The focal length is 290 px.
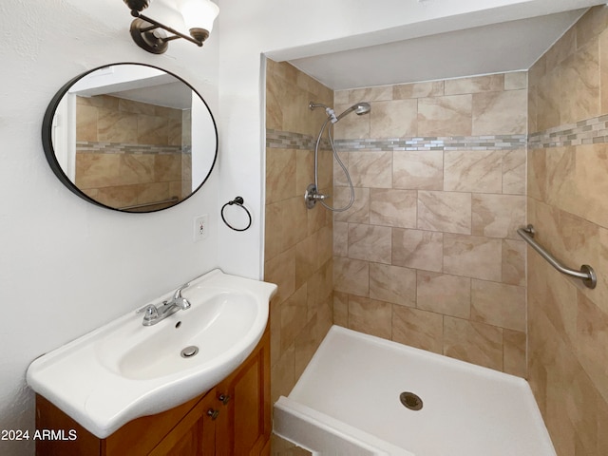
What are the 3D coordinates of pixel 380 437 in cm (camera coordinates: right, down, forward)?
(42, 115, 160)

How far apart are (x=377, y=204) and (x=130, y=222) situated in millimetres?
1730

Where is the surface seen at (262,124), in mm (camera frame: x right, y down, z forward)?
(-210, -523, 1479)

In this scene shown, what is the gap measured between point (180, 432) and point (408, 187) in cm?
198

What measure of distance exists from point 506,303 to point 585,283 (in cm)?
95

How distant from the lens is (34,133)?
0.87m

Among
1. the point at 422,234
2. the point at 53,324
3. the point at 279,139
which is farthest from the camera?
the point at 422,234

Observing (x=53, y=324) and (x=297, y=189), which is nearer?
(x=53, y=324)

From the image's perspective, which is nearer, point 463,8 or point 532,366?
point 463,8

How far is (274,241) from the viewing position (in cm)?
164

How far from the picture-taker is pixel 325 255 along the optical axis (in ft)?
7.76

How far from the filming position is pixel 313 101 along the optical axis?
2.02 m

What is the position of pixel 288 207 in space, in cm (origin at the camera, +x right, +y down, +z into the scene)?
(-9, -12, 176)

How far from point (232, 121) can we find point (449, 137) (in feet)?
4.92

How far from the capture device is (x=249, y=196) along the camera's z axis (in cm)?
153

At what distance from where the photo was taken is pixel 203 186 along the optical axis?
151cm

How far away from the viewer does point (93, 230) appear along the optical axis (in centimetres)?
103

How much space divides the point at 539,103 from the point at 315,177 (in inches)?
53.5

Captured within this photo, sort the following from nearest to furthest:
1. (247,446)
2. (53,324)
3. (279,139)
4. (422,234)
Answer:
(53,324), (247,446), (279,139), (422,234)

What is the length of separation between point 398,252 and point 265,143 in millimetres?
1378

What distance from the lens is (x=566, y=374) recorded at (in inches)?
53.0

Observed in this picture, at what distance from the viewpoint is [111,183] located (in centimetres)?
107

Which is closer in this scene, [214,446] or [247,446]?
[214,446]
